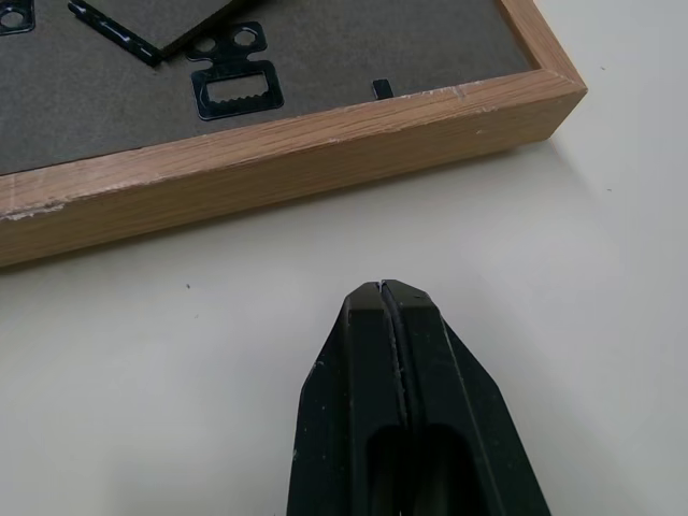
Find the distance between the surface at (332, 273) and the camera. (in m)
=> 0.115
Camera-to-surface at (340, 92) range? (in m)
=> 0.117
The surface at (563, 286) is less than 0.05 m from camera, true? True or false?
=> False
